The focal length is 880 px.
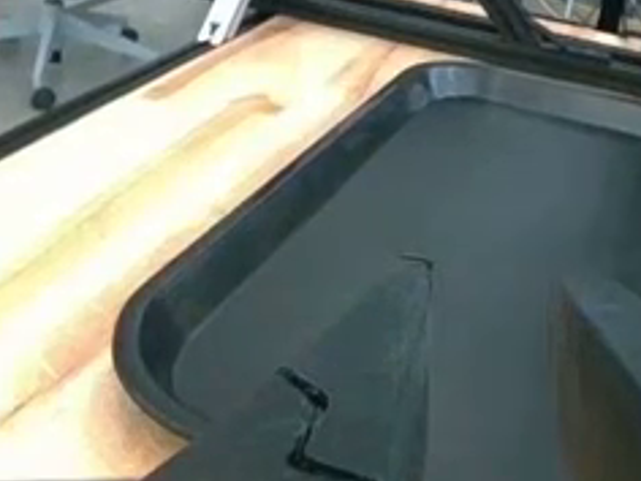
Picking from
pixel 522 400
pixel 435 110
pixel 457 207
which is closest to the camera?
pixel 522 400

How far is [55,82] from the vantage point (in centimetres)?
262.6

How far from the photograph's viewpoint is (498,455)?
335 mm

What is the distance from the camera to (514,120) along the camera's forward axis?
638 mm

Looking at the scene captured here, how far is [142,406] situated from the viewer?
32.0cm

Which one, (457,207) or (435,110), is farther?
(435,110)

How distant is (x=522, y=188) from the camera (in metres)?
0.539

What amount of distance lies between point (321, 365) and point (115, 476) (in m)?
0.254

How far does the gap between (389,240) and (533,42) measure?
360 mm

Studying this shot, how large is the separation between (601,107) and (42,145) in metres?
0.394

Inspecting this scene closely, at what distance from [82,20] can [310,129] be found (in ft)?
7.864

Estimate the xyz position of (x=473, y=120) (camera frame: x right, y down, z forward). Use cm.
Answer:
(11.2, -8.7, 63.0)

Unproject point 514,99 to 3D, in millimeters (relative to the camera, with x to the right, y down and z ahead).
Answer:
(150, -109, 665)

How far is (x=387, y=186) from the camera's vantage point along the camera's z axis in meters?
0.521

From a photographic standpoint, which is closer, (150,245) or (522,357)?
(522,357)

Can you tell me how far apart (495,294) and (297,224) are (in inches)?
4.30

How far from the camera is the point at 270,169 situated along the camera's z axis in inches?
20.78

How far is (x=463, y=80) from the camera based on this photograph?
66.9 cm

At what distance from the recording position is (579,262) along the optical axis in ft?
1.521

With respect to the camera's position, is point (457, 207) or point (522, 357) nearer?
point (522, 357)

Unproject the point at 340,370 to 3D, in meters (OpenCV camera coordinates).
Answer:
(0.002, 0.011, 0.076)

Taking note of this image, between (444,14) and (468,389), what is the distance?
502 millimetres

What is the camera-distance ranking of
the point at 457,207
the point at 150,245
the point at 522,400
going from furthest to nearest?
the point at 457,207 → the point at 150,245 → the point at 522,400
